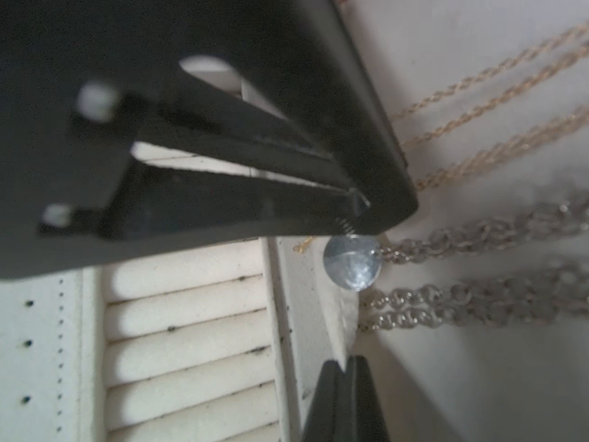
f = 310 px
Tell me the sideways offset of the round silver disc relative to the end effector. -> 0.003 m to the right.
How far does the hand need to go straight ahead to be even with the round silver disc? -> Approximately 0.007 m.
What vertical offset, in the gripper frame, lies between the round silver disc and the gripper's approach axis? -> 0.026 m up.
